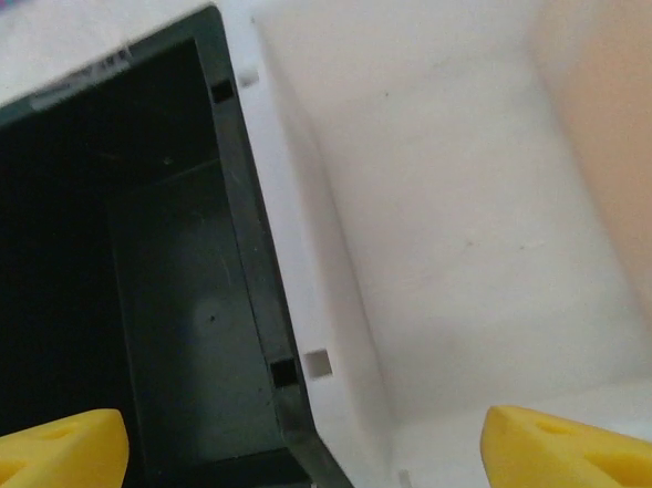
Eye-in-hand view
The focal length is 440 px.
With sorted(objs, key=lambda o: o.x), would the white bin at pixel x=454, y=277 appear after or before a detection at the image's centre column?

After

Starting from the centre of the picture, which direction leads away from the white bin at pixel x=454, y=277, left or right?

Left

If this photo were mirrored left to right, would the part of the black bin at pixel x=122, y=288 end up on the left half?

No

